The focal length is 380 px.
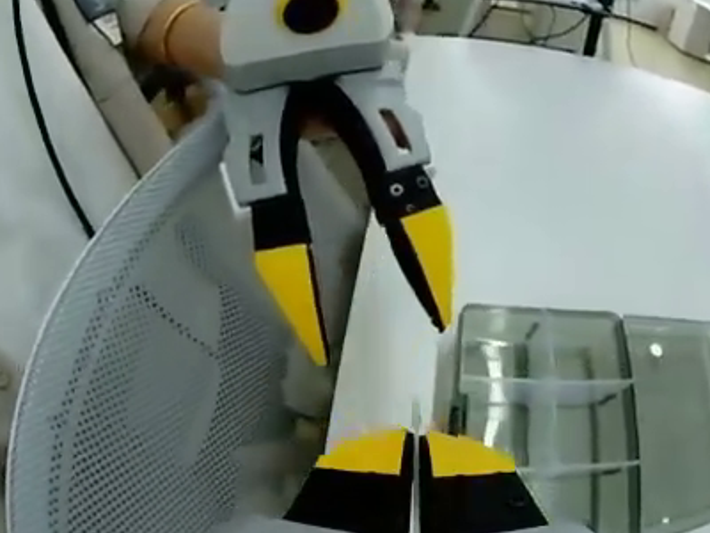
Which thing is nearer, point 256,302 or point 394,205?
point 394,205

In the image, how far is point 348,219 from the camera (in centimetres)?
33.6

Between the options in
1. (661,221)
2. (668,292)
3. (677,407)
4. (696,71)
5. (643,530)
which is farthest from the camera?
(696,71)

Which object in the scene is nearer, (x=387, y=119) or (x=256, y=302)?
(x=387, y=119)

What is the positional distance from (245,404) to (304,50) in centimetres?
20.8

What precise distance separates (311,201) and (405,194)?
16.3 cm

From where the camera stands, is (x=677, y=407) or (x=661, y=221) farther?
(x=661, y=221)

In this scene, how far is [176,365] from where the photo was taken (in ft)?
0.667

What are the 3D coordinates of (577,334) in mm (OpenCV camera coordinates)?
(159, 51, 233)

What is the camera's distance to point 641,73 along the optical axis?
52.5cm

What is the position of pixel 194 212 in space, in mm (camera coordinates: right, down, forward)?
(-103, -33, 221)

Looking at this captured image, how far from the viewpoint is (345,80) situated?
16.3 centimetres

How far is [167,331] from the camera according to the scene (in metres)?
0.203

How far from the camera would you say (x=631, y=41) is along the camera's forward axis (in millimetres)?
2495

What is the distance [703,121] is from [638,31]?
13.880 ft

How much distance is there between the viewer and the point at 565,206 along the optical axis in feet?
1.081

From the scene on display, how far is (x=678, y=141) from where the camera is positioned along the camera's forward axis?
0.384 m

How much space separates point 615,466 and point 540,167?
318 millimetres

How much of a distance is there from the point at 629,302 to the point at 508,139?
24.2 cm

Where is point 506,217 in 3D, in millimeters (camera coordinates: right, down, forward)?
(142, -46, 330)

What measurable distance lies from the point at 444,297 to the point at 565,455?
0.162m

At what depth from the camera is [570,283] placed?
27.9cm

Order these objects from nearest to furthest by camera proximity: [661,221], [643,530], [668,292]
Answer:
[643,530] → [668,292] → [661,221]
